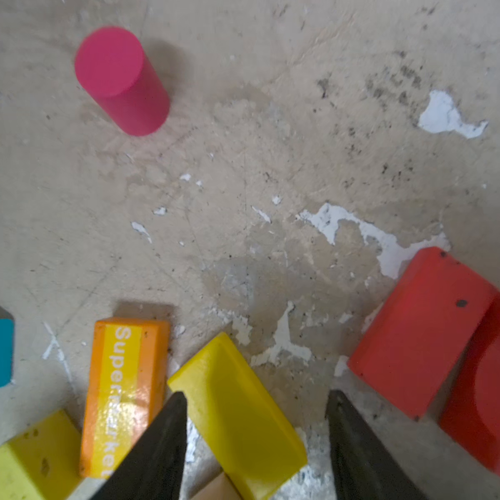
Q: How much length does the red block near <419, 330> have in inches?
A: 2.3
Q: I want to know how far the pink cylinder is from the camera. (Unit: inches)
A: 4.5
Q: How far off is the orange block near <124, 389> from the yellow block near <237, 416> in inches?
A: 1.9
